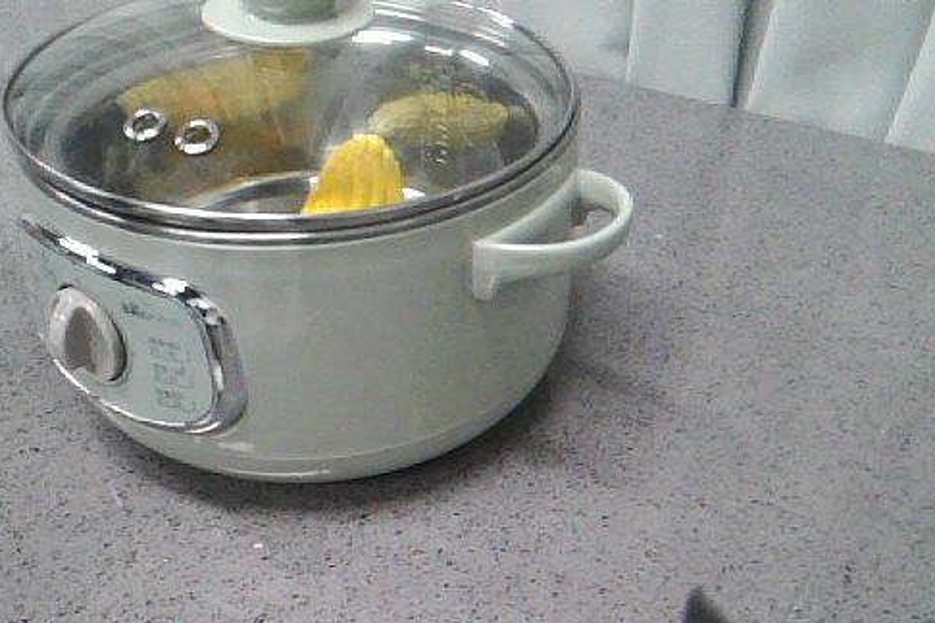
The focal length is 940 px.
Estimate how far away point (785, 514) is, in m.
0.40
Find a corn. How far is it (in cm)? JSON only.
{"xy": [453, 120], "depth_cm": 47.5}
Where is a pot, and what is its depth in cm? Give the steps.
Pixel: (270, 335)
Edges: (22, 240), (622, 240)
Size in pixels = 622 - 22 = 600 px
Real size ≈ 23.0 cm
Depth = focal length × real size / size in pixels = 940 × 23.0 / 600 = 36.0 cm
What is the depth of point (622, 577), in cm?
38.0
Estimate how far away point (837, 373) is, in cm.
47.1
